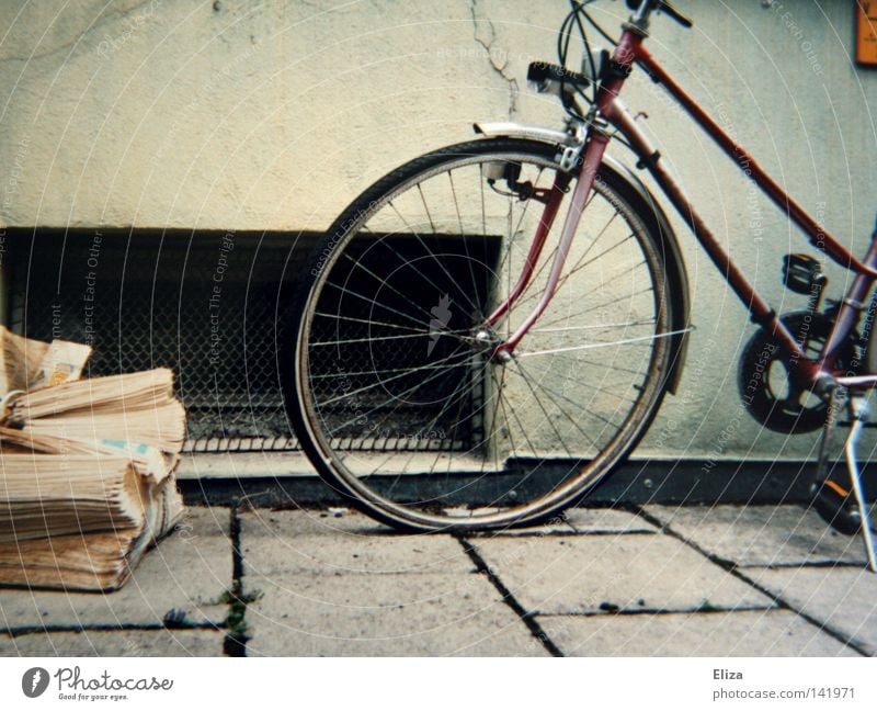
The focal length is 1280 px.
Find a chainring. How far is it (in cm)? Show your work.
Pixel: (778, 376)
Endpoints: (764, 426), (816, 313)
Size in pixels = sqrt((816 - 764)**2 + (426 - 313)**2) = 124 px
Physical size ~ 21.6 cm
Distance = focal length * physical size / size in pixels = 1280 * 21.6 / 124 = 223.0 cm
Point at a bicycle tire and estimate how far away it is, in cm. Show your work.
Pixel: (489, 398)
Endpoints: (321, 474), (634, 204)
Size in pixels = sqrt((634 - 321)**2 + (474 - 204)**2) = 413 px
Physical size ~ 74.0 cm
Distance = focal length * physical size / size in pixels = 1280 * 74.0 / 413 = 229.3 cm
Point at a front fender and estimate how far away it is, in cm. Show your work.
Pixel: (644, 211)
Endpoints: (508, 121), (687, 349)
Size in pixels = sqrt((687 - 508)**2 + (349 - 121)**2) = 290 px
Physical size ~ 45.7 cm
Distance = focal length * physical size / size in pixels = 1280 * 45.7 / 290 = 201.7 cm
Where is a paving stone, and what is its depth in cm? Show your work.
Pixel: (692, 635)
Endpoints: (543, 629), (858, 655)
Size in pixels = sqrt((858 - 543)**2 + (655 - 629)**2) = 316 px
Physical size ~ 43.8 cm
Distance = focal length * physical size / size in pixels = 1280 * 43.8 / 316 = 177.4 cm
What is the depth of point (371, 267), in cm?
234.5
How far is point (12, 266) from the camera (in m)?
2.206
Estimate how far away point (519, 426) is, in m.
2.305
